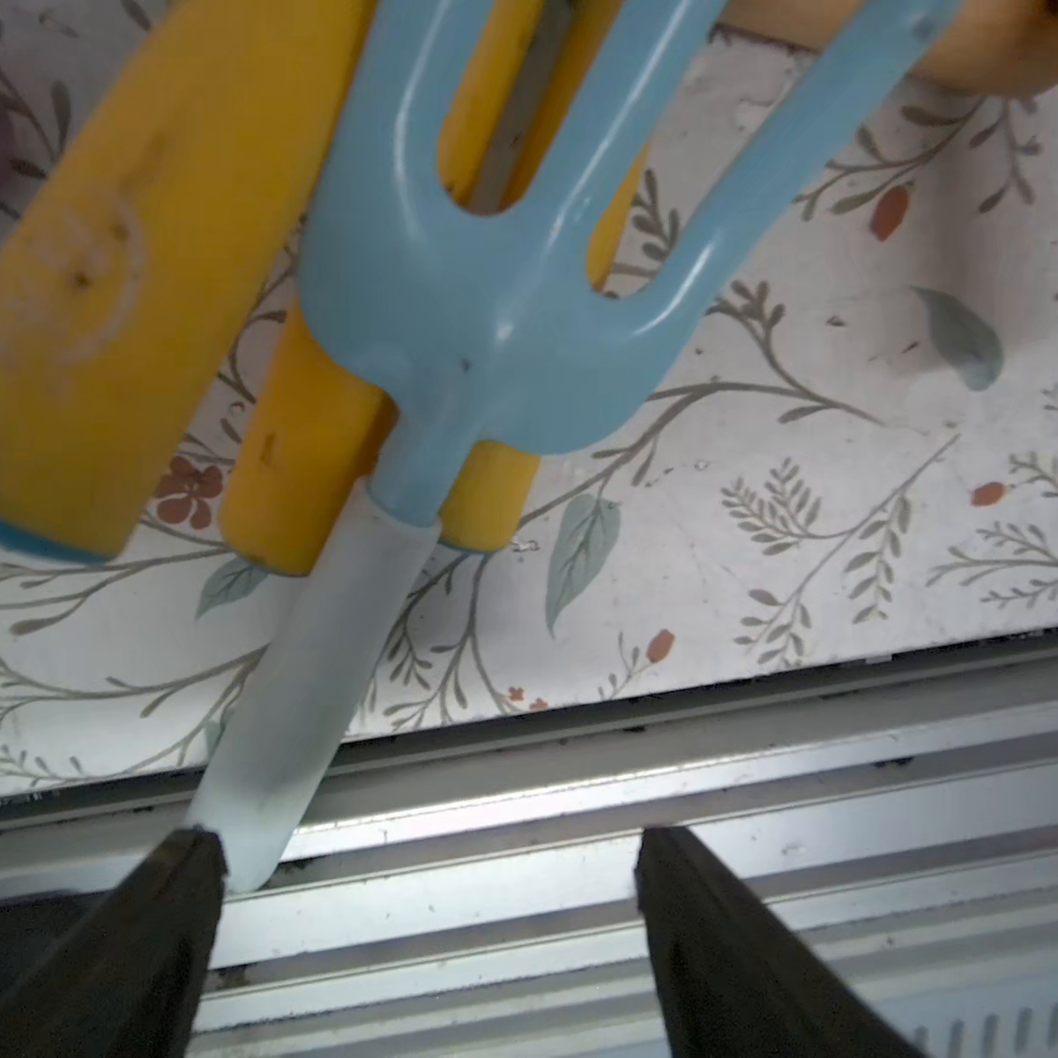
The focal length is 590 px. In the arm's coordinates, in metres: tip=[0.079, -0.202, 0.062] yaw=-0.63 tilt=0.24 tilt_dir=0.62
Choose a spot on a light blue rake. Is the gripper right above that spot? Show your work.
Light blue rake: at (490, 303)
Spot straight below the gripper: (428, 690)
Error right in the image ≈ 0.008 m
Error up in the image ≈ 0.080 m
Image right, in the arm's axes = (cos(yaw), sin(yaw)) = (cos(-0.63), sin(-0.63)) = (0.808, -0.589)
Image up, in the arm's axes = (-sin(yaw), cos(yaw)) = (0.589, 0.808)
Move = error right * image right + error up * image up = 0.008 * (0.808, -0.589) + 0.080 * (0.589, 0.808) = (0.054, 0.060) m
Target = tip + move = (0.079, -0.202) + (0.054, 0.060) = (0.133, -0.142) m
Distance to move = sqrt(0.054^2 + 0.060^2) = 0.081 m
Lined up (within 0.02 m)? 0.081 >= 0.02, so no
